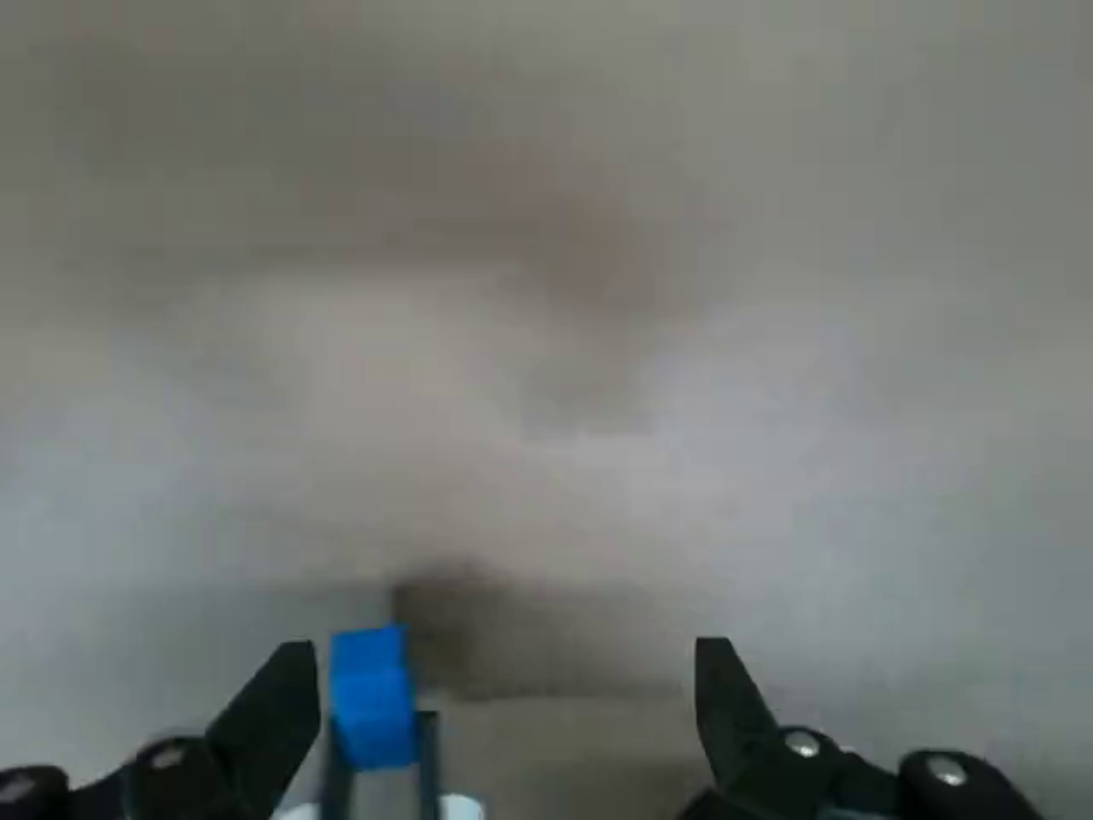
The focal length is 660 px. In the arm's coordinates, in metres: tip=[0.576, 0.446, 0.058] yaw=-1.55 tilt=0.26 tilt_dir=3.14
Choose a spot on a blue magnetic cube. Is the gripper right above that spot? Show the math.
Blue magnetic cube: pixel (369, 675)
Spot straight below the gripper: (522, 528)
Error right in the picture ≈ -0.033 m
Error up in the picture ≈ -0.005 m
Picture right, in the arm's axes = (cos(yaw), sin(yaw)) = (cos(-1.55), sin(-1.55)) = (0.021, -1.000)
Picture up, in the arm's axes = (-sin(yaw), cos(yaw)) = (1.000, 0.021)
Move = error right × picture right + error up × picture up = -0.033 × (0.021, -1.000) + (-0.005) × (1.000, 0.021) = (-0.006, 0.033) m
Goal = tip + move = (0.576, 0.446) + (-0.006, 0.033) = (0.570, 0.479) m
Distance to move = √((-0.006)² + 0.033²) = 0.034 m
Lined up (within 0.02 m)? 0.034 ≥ 0.02, so no
